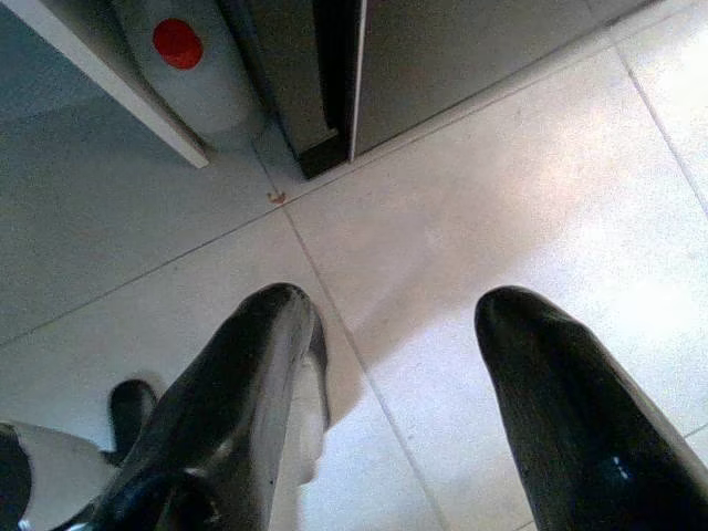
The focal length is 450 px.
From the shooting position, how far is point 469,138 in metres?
0.67

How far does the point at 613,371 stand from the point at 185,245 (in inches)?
25.31

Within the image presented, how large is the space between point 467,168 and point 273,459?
63.9 cm

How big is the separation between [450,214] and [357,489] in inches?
16.58

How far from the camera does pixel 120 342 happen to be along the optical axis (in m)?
0.64

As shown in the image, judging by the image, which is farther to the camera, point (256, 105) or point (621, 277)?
point (621, 277)

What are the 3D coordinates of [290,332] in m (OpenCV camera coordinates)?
(-0.013, 0.014, 0.086)

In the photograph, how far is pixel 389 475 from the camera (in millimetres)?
645

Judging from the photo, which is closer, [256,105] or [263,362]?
[263,362]

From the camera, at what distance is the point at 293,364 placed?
3.58 inches

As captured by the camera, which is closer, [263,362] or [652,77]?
[263,362]

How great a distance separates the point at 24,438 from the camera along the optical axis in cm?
28.9

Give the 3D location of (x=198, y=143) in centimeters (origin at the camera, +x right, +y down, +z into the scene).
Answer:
(-21.8, -16.2, 62.0)

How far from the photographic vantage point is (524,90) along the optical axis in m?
0.68

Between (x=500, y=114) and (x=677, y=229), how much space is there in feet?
1.07

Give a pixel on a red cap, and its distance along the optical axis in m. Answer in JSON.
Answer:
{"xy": [177, 43], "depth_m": 0.438}

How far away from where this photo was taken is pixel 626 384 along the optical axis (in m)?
0.07

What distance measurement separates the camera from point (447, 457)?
0.65 m
